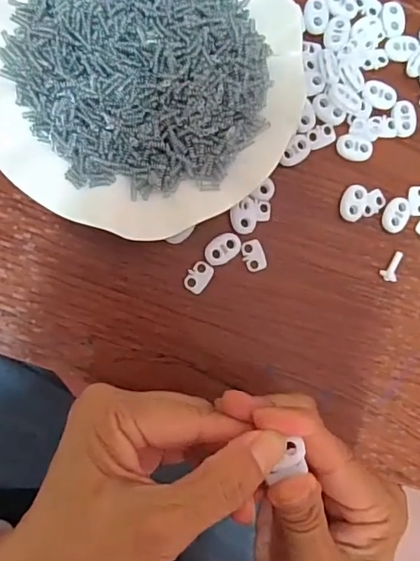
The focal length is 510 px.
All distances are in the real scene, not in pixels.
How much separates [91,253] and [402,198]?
0.638ft

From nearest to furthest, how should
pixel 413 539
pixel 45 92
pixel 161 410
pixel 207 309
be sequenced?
pixel 161 410, pixel 45 92, pixel 207 309, pixel 413 539

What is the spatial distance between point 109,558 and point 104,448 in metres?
0.04

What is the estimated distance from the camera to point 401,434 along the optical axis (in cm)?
32.2

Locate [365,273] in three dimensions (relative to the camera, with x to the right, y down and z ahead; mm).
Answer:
(98, -4, 321)

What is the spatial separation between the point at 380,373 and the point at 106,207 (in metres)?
0.20

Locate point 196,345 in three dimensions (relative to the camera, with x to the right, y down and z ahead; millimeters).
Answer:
(-8, 38, 303)

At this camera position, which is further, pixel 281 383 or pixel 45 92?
pixel 281 383

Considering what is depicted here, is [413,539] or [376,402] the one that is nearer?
[376,402]

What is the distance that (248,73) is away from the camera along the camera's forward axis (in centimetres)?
28.6

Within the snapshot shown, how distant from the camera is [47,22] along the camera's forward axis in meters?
0.27

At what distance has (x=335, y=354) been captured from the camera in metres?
0.32

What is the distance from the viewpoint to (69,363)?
292mm

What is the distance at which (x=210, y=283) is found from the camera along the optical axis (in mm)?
304

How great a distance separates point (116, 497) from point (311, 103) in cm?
24.6

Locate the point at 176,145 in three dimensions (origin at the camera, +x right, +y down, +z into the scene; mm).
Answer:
(-18, -75, 282)

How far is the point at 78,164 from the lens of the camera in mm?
278

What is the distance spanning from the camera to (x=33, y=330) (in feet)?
0.95

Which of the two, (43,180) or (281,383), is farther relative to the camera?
(281,383)

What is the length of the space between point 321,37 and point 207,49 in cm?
8.5

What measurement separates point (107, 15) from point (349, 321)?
226 millimetres

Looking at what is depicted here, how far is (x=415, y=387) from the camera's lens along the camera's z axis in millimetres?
325

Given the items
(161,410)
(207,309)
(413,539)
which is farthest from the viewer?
(413,539)
